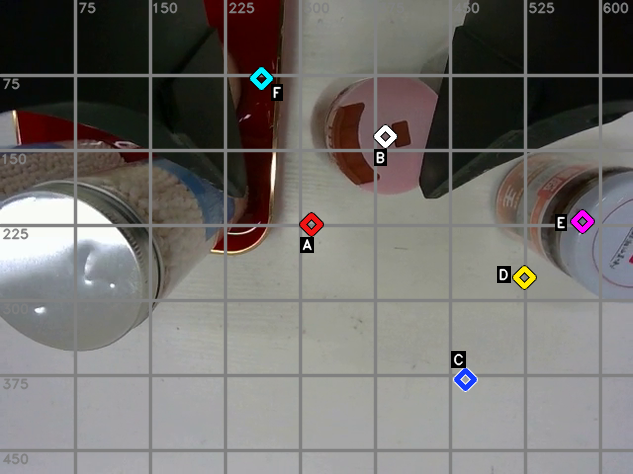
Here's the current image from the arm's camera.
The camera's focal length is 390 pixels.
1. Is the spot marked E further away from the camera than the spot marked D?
Nope.
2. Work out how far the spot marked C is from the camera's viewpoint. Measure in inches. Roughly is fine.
12 in.
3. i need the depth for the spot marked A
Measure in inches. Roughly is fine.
11 in.
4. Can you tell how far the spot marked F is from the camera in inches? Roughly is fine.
9 in.
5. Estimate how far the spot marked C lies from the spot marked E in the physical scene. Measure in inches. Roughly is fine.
7 in.
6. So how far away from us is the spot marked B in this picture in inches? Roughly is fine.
6 in.
